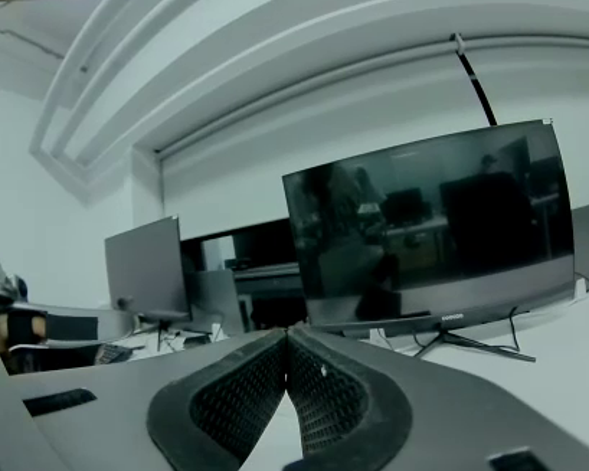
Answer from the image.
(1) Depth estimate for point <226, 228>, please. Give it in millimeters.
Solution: 1030 mm
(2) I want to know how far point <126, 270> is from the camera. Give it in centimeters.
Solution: 78.4 cm
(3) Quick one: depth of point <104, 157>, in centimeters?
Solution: 119.6 cm
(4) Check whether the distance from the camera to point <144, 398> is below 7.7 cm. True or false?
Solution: true
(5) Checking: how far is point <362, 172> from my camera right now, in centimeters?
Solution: 40.7 cm
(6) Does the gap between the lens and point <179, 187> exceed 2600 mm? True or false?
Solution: false
